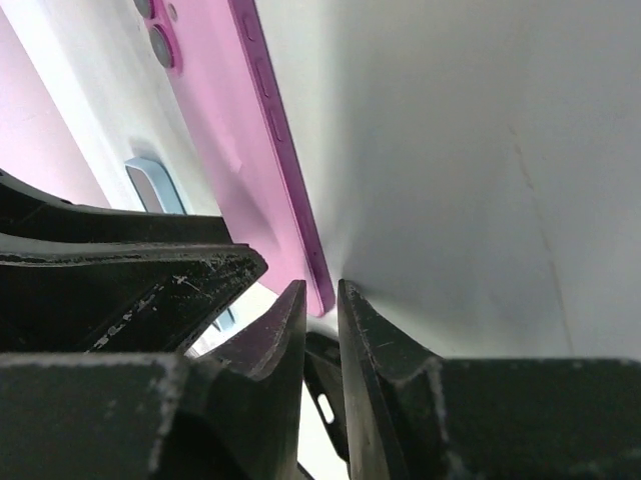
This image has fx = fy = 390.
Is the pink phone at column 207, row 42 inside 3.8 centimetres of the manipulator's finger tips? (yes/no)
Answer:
no
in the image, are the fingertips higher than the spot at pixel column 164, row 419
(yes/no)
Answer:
yes
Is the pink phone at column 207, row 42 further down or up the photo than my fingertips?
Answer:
up
